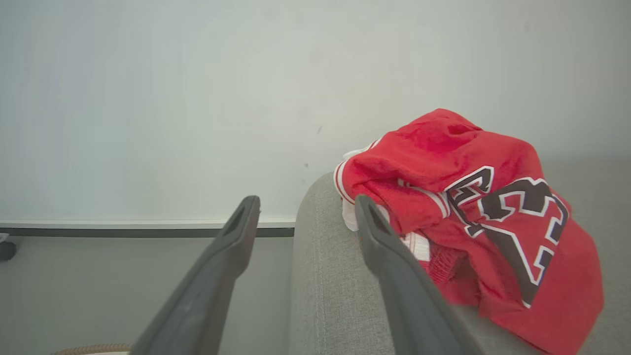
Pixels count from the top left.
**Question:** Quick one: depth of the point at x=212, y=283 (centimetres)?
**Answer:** 6.8 centimetres.

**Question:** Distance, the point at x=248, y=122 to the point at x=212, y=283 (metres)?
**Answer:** 0.493 metres.

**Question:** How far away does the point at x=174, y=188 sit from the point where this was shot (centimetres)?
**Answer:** 61.4 centimetres.

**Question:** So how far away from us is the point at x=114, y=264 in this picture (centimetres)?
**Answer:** 64.6 centimetres.

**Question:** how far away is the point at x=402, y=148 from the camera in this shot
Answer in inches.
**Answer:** 8.5 inches.

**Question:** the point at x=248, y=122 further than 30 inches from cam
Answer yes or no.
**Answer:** No.

